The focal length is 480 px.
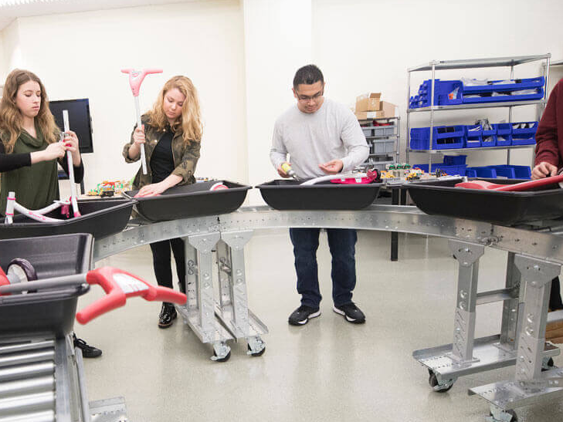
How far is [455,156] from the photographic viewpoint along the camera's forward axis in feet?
18.9

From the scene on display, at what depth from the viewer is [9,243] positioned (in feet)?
3.09

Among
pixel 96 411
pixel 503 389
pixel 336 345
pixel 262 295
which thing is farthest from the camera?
pixel 262 295

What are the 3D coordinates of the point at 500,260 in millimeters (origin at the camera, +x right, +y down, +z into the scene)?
(1836, 434, 4485)

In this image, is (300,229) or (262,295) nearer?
(300,229)

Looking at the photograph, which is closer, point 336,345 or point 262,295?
point 336,345

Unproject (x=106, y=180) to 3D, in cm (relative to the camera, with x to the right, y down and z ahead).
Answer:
(-231, -41, 601)

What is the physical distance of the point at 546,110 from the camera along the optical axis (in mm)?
2326

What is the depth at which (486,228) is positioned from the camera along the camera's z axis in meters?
1.93

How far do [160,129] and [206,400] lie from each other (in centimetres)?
144

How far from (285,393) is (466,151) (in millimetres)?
4789

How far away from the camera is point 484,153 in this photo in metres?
6.39

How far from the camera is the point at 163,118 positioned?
254 cm

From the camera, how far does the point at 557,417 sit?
2028mm

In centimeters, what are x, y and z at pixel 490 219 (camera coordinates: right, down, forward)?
(68, 3, 173)

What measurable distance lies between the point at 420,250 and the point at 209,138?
2.87 m

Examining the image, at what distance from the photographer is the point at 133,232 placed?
1887 millimetres

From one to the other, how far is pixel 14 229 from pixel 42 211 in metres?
0.30

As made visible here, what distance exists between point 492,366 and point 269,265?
90.5 inches

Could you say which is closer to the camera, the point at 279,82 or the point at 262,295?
the point at 262,295

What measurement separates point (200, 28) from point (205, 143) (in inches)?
55.0

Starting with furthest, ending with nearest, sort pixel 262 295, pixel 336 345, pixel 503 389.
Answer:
pixel 262 295, pixel 336 345, pixel 503 389

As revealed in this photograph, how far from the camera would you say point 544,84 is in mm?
5600
